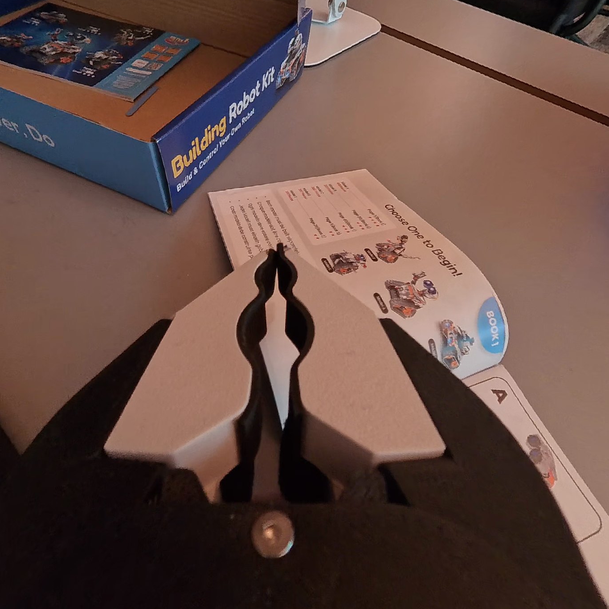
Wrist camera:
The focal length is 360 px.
In this image, the depth of pixel (132,185) is roughly 8.7 inches.
The distance between the camera and pixel (347,306) comes out to 4.0 inches.
Measured from the camera, the curled white instruction sheet located at (395,256) is 8.1 inches away.
